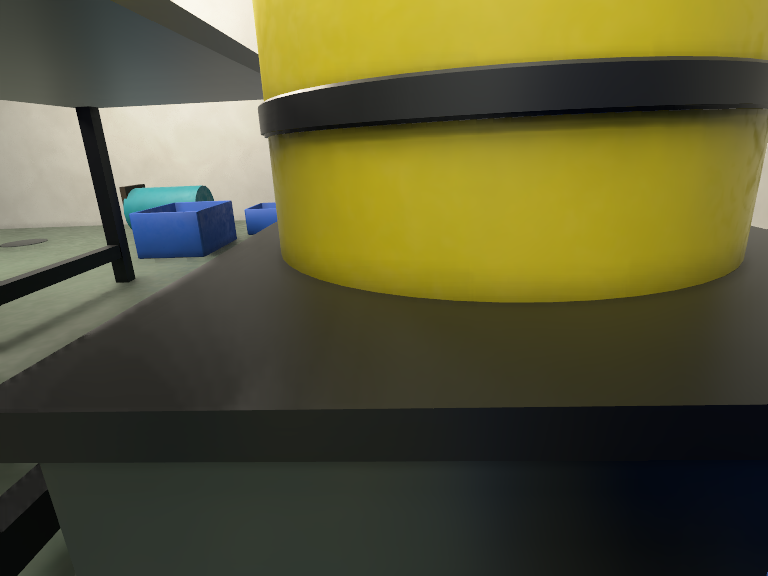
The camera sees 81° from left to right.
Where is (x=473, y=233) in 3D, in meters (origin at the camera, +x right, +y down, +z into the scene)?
(0.089, -0.054, 0.447)

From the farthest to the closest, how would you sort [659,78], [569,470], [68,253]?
[68,253] > [659,78] > [569,470]

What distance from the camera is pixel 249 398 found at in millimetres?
303

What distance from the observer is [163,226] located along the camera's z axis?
2513mm

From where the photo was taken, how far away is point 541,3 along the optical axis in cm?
37.8

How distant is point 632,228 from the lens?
17.27 inches

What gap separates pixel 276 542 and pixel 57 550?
0.55 m

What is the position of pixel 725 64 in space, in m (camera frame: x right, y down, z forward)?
(0.306, -0.200, 0.403)

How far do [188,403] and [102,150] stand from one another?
2.09 m

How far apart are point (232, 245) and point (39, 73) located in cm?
173.5

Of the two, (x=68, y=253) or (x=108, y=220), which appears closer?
(x=108, y=220)

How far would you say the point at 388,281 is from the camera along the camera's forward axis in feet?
1.64

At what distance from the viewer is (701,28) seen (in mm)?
396

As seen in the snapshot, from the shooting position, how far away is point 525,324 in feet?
1.32

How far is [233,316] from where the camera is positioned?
0.46 metres

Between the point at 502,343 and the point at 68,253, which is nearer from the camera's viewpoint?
the point at 502,343

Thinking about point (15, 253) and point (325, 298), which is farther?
point (15, 253)

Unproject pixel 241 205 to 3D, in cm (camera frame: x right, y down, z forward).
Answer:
(-122.0, -70.7, 384.7)

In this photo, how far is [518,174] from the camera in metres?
0.42

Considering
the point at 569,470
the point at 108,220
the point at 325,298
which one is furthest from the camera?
the point at 108,220

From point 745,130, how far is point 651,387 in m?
0.34

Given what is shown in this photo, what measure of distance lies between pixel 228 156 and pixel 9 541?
362.3cm

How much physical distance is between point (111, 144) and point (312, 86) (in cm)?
404.2
